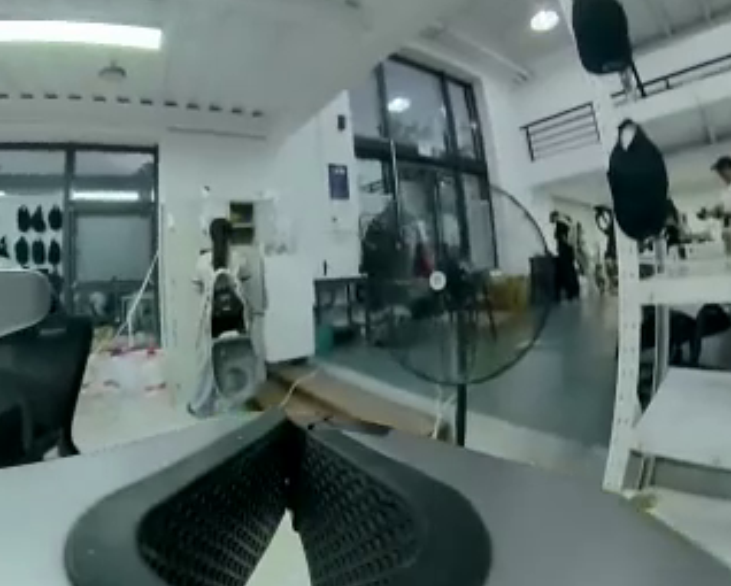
Prompt: For the log: distance between the spot at x=343, y=297 and the spot at x=495, y=141? In m, please. Round it.
Response: Approximately 4.5 m.

Prompt: For the log: distance between the spot at x=313, y=329 and the spot at x=578, y=293? In m, please. Round it.
Response: Approximately 4.5 m.

Prompt: For the log: distance between the spot at x=332, y=334 and the spot at x=221, y=338? In m, please. Round it.
Response: Approximately 1.3 m.

Prompt: Looking at this photo, is the spot at x=313, y=329 or the spot at x=495, y=141 farther from where the picture was taken?
Response: Probably the spot at x=495, y=141.

Prompt: Is the spot at x=221, y=338 at a shallower depth than the spot at x=332, y=334?
Response: Yes

